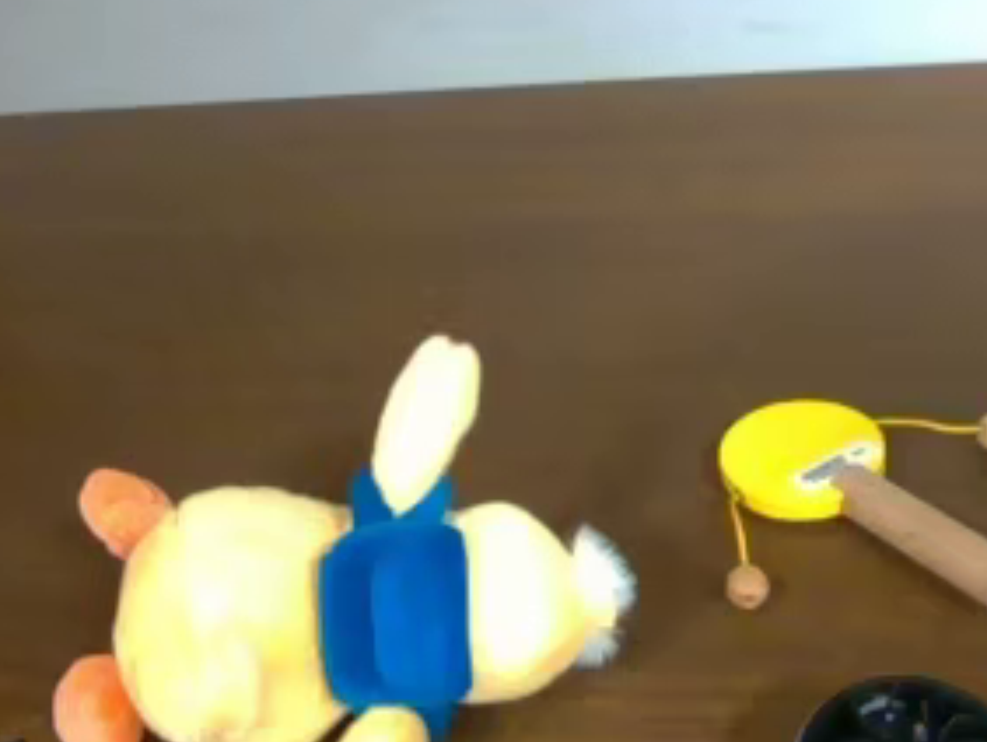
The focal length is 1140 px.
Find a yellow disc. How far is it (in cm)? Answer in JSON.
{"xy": [789, 439], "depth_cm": 34.7}
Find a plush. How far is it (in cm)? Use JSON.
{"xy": [386, 610], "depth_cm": 26.1}
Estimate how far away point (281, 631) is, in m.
0.26
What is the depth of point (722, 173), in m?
0.52
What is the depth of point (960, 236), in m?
0.45
